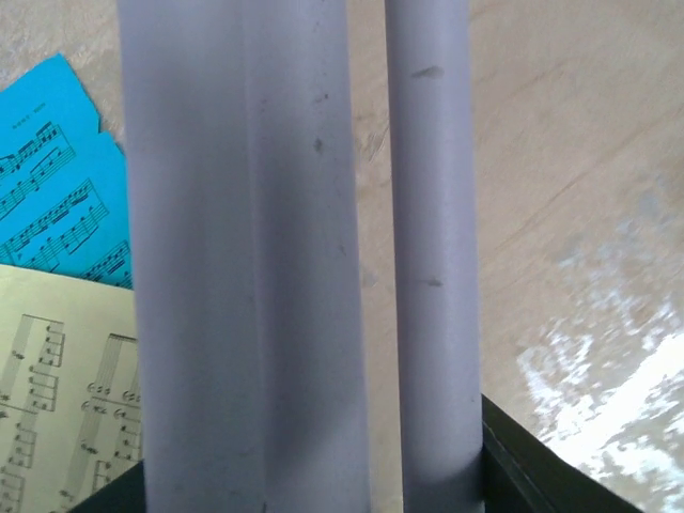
Question: Depth estimate for the spot at column 267, row 317, please. Report lengths in centimetres. Tell me briefly.
Answer: 6.0cm, roughly.

Question: Depth estimate for the spot at column 323, row 218, please. Report lengths in centimetres. Tell me briefly.
Answer: 6.1cm, roughly.

Question: Depth estimate for the spot at column 387, row 347, please. Report lengths in centimetres. Tell me briefly.
Answer: 17.1cm, roughly.

Question: Depth estimate for the spot at column 623, row 369, please. Report lengths in centimetres. Tell me briefly.
Answer: 15.8cm, roughly.

Question: Depth estimate for the spot at column 566, row 419, please. Report lengths in centimetres. Tell me briefly.
Answer: 15.6cm, roughly.

Question: Depth estimate for the spot at column 18, row 497, please. Report lengths in centimetres. Tell me briefly.
Answer: 17.3cm, roughly.

